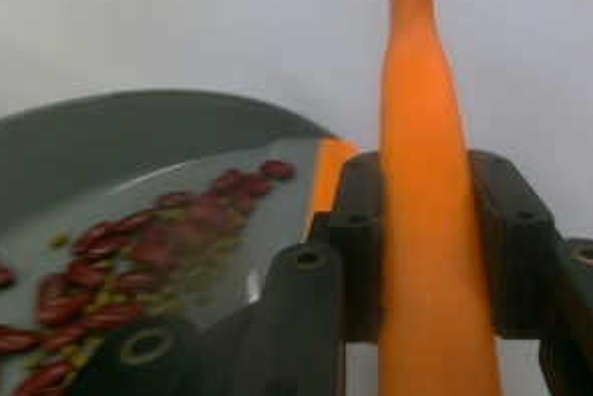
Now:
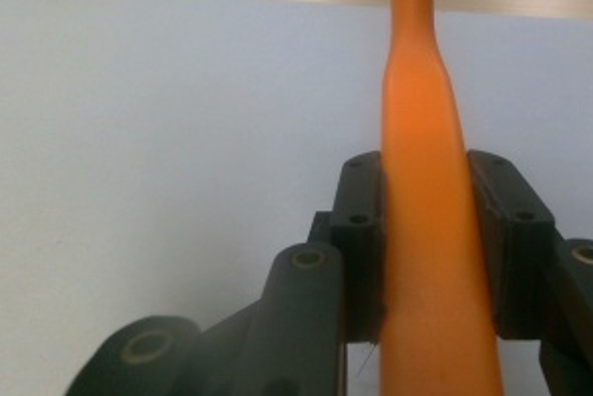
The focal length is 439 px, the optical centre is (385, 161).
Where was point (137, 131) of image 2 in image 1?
[479, 122]
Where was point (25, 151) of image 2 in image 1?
[354, 107]
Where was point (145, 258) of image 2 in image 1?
hidden
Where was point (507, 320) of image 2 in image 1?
on the gripper
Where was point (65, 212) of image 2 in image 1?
hidden
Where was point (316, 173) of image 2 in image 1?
out of view
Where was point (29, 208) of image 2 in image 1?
hidden
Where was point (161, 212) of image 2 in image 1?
hidden
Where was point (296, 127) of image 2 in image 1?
out of view
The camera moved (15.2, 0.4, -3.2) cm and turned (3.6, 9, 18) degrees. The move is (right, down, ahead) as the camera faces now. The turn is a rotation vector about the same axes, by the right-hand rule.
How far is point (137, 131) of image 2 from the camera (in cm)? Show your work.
Match in image 1: (479, 122)
Lens distortion: small
Corrected for the turn = (479, 122) rotated by (-3.6, -9, -18) degrees = (398, 134)
Parallax in x = 398 − 137 = 261 px
Pixels from centre = 398 − 385 = 13 px
Depth = (focal length × move right − pixels from centre × move ahead) / parallax = (439 × 15.2 − 13 × (-3.2)) / 261 = (6672.8 − (-41.6)) / 261 = 6714.4 / 261 = 25.7 cm
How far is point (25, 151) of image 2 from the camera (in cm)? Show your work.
Match in image 1: (354, 107)
Lens distortion: small
Corrected for the turn = (354, 107) rotated by (-3.6, -9, -18) degrees = (273, 157)
Parallax in x = 273 − 25 = 248 px
Pixels from centre = 273 − 385 = -112 px
Depth = (focal length × move right − pixels from centre × move ahead) / parallax = (439 × 15.2 − (-112) × (-3.2)) / 248 = (6672.8 − 358.4) / 248 = 6314.4 / 248 = 25.5 cm
